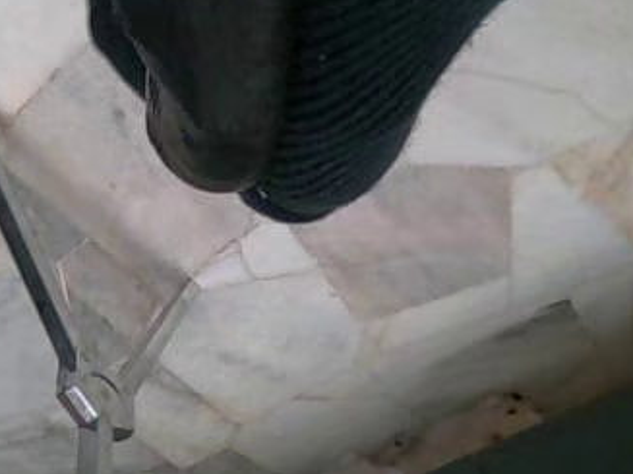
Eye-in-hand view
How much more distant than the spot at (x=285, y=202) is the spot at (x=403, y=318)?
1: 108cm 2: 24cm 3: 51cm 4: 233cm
1: 108cm

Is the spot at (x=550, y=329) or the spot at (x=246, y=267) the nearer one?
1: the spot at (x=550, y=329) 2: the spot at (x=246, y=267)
2: the spot at (x=246, y=267)

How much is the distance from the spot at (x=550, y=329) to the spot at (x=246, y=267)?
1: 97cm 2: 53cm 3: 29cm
2: 53cm

